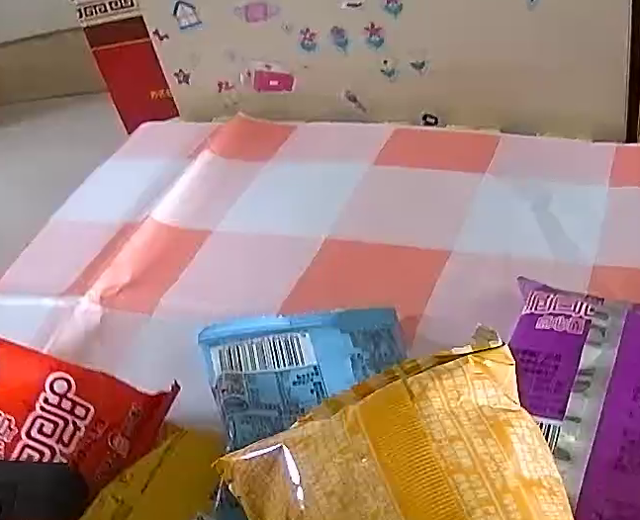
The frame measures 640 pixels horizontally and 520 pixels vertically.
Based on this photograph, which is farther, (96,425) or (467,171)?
(467,171)

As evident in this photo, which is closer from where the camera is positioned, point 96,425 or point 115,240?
point 96,425

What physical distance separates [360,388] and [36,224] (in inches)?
34.15

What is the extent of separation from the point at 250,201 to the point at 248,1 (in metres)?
0.110

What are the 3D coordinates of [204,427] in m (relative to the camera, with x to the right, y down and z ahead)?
(-0.040, 0.056, 0.246)

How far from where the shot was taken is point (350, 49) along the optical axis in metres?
0.366

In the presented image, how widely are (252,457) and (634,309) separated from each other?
117 mm

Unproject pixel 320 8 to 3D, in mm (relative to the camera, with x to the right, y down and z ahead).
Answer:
(-3, -127, 356)

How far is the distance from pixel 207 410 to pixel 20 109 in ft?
3.717

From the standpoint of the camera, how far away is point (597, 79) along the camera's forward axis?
321 millimetres

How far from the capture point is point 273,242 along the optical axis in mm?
316

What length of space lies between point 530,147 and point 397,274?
0.105 m

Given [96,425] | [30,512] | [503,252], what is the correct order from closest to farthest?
[30,512] → [96,425] → [503,252]

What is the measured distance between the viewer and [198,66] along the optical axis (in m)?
0.414

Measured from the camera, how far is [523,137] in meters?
0.343

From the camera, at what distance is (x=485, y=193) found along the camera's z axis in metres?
0.313

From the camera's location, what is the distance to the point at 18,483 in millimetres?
182

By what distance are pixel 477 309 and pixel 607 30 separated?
148 millimetres

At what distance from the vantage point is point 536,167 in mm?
322

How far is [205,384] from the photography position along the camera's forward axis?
0.262 meters

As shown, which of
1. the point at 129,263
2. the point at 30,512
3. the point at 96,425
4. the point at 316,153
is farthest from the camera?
the point at 316,153

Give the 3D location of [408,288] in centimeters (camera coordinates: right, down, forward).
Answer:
(3.3, 1.1, 27.6)

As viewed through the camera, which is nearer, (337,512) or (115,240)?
(337,512)
